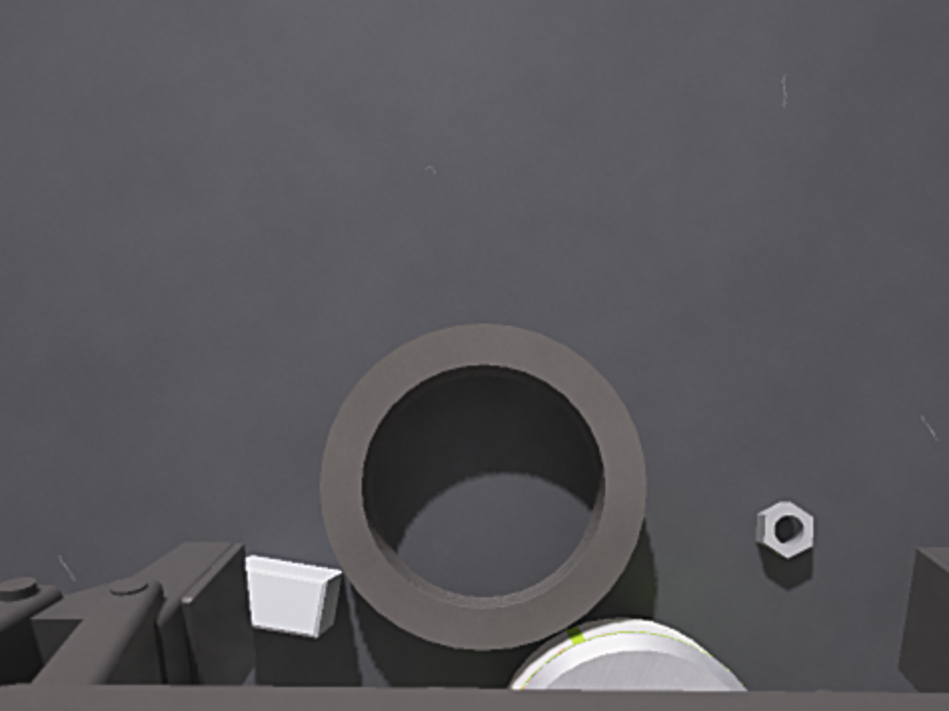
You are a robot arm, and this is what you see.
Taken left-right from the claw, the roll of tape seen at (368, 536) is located 5.6 cm left.
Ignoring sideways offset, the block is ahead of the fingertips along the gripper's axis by 9.8 cm.
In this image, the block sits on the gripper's left.
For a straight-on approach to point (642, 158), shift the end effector 3.3 cm right and 8.8 cm up.
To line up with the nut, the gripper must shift right.
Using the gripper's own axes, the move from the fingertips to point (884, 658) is 11.7 cm right, 7.8 cm down and 12.2 cm forward.
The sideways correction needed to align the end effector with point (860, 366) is 10.8 cm right.
